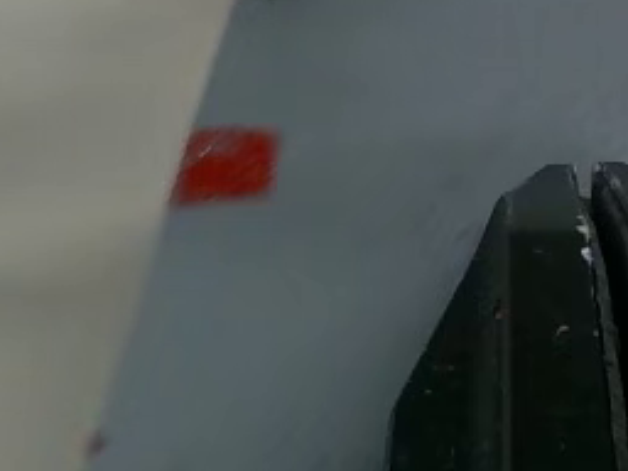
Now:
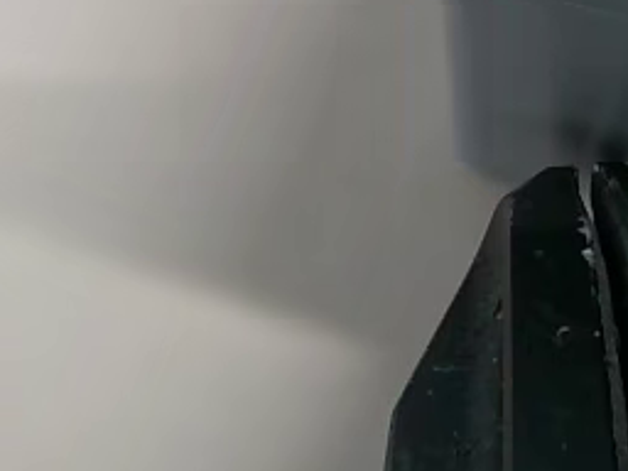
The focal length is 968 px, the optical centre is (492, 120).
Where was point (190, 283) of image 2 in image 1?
out of view
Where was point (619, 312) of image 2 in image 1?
on the gripper
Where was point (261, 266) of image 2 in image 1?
out of view
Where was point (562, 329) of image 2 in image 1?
on the gripper
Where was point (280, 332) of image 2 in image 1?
out of view
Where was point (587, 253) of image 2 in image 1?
on the gripper
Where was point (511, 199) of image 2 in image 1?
on the gripper
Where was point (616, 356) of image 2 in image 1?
on the gripper
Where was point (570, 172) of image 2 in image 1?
on the gripper
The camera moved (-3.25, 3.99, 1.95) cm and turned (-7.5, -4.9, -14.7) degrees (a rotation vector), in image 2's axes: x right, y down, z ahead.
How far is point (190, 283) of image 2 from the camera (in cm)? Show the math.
In image 1: out of view, so can't triangulate
Estimated depth: about 12.1 cm
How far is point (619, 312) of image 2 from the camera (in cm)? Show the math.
In image 1: it moves with the camera, so can't triangulate
Estimated depth: about 7.1 cm
